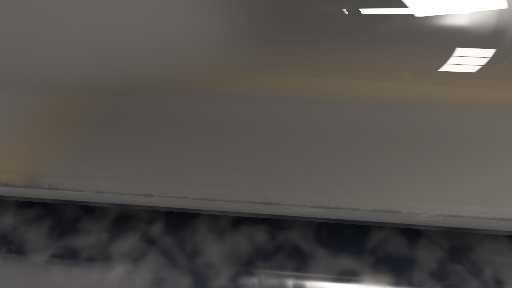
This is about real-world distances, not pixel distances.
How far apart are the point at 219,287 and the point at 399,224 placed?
0.228 m

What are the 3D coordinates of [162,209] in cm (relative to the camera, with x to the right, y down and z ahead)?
(-10.8, 7.5, 42.8)

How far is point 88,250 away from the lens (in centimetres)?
49.0

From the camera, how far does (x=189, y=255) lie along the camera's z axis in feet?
1.580

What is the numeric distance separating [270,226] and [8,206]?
378mm

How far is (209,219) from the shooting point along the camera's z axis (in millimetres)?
513

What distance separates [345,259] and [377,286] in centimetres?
4.8

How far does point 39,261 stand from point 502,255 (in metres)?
0.595

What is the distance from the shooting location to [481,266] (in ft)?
1.516

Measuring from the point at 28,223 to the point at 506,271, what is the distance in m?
0.629

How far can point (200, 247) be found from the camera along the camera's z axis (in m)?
0.488

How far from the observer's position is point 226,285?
1.513 ft

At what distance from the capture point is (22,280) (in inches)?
18.85

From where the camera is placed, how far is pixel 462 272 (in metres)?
0.458

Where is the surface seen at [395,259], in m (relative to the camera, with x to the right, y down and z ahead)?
(0.177, 0.146, 0.471)

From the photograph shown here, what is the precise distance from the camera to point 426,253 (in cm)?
47.5

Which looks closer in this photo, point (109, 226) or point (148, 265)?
point (148, 265)

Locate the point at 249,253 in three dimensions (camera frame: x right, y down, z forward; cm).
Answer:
(-0.8, 14.2, 48.1)

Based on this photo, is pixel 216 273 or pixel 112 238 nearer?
pixel 216 273

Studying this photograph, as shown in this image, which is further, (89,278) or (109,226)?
(109,226)

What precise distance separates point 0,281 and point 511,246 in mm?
661
